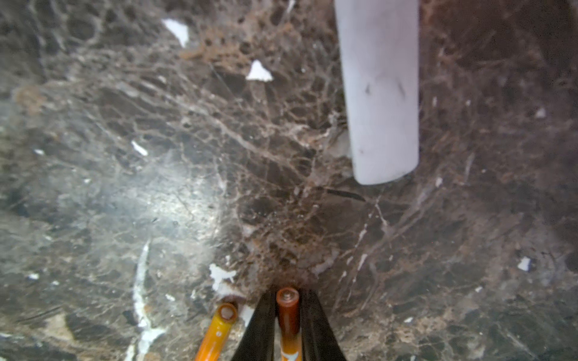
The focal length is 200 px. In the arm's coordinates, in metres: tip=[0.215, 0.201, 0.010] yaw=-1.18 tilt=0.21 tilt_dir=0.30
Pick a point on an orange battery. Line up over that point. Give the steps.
Orange battery: pixel (225, 315)
Where the gripper would land: (284, 302)
Gap right in the picture ≈ -0.026 m
Gap up in the picture ≈ -0.003 m
Picture right, in the arm's axes = (cos(yaw), sin(yaw)) = (cos(-1.18), sin(-1.18)) = (0.381, -0.925)
Picture up, in the arm's axes = (-sin(yaw), cos(yaw)) = (0.925, 0.381)
Move = gap right · picture right + gap up · picture up = -0.026 · (0.381, -0.925) + (-0.003) · (0.925, 0.381) = (-0.013, 0.023) m
New position = tip + move = (0.215, 0.201) + (-0.013, 0.023) = (0.202, 0.224) m
Length of the move = √((-0.013)² + 0.023²) = 0.026 m
Lined up to begin with (within 0.02 m)? 0.026 ≥ 0.02, so no
